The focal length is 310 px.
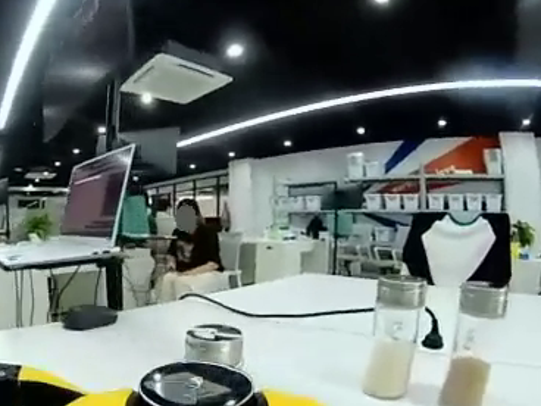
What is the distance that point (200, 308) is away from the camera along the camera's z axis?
599mm

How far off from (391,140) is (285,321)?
17.528 ft

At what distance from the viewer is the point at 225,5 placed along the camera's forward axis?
2.398 m

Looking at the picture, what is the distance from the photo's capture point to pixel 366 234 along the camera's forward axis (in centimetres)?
495.9

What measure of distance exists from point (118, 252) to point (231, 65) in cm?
333.4

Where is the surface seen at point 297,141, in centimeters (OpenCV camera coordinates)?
(54.1, -115.6, 582.8)

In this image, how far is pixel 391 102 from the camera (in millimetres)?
4448

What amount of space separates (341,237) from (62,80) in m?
3.445

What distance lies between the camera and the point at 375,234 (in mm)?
4873

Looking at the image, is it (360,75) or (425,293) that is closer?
(425,293)

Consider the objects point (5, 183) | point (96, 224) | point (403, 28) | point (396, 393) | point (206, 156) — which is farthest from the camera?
point (206, 156)

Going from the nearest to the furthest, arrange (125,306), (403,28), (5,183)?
(125,306) < (403,28) < (5,183)

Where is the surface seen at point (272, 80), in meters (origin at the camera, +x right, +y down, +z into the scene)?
(0.095, -1.611, 3.874)

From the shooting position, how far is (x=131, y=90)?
3114mm

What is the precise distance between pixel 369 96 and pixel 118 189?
3.659 meters

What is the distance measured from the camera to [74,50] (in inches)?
25.79

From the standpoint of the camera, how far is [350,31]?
2818 mm

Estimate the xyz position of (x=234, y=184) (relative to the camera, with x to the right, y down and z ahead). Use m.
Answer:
(-0.671, -0.348, 5.846)

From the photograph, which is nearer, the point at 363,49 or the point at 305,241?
the point at 363,49

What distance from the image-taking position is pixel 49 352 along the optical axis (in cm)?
29.7

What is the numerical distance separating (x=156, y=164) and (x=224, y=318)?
1.515 m

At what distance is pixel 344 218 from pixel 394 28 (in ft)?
7.549
